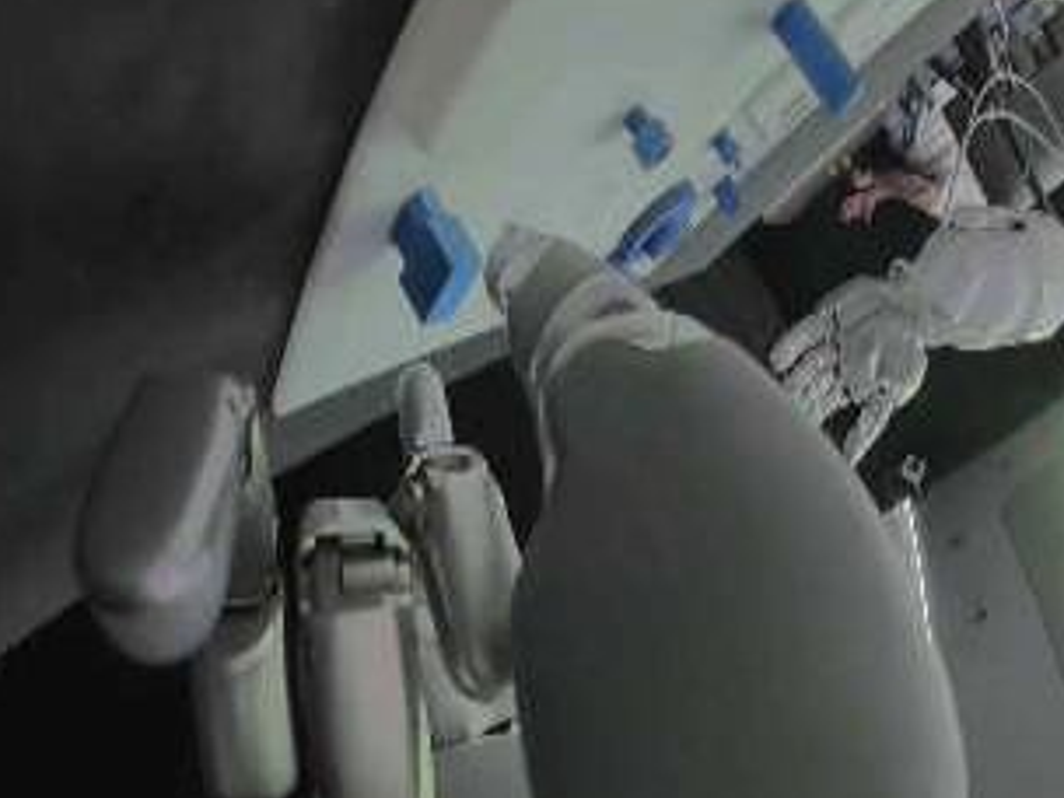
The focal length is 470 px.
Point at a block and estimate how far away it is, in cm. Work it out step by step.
Position in the image: (439, 253)
Endpoints: (400, 272), (472, 236)
Span in the image = √((472 - 400)² + (272 - 236)²) = 80 px
Physical span ≈ 2.1 cm
Distance = focal length · physical span / span in the image = 470 · 2.1 / 80 = 12.3 cm
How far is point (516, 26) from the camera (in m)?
0.073
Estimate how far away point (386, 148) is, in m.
0.096
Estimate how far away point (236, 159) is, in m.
0.074
